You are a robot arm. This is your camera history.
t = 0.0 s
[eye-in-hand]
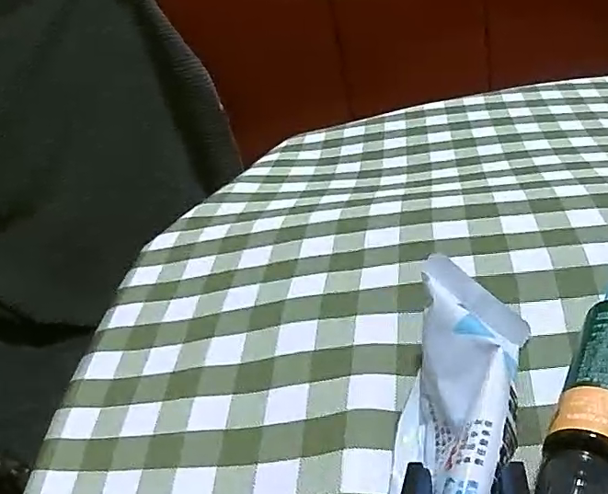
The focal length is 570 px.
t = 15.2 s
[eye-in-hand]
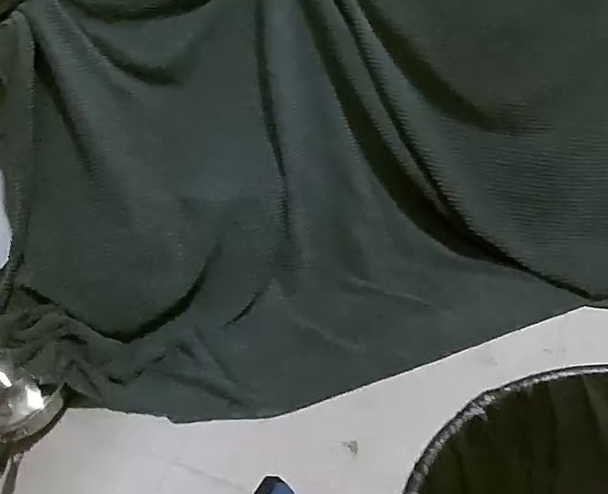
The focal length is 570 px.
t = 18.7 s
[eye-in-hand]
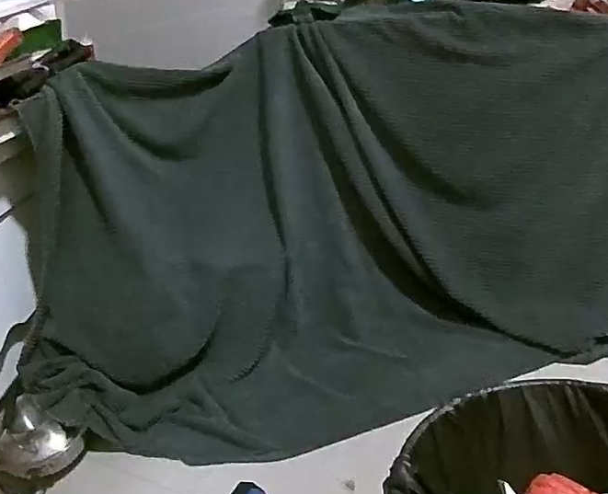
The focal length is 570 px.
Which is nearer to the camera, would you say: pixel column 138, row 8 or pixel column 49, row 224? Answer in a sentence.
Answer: Pretty sure it's pixel column 49, row 224.
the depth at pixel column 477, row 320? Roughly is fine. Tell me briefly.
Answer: Approximately 54 inches.
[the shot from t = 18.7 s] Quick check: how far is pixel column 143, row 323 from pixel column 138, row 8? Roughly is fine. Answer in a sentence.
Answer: My estimate is 64 inches.
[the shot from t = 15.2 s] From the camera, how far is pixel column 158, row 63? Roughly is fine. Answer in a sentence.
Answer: I'd say 50 inches.
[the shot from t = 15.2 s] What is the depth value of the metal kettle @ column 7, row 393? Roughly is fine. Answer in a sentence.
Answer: Its depth is about 41 inches.
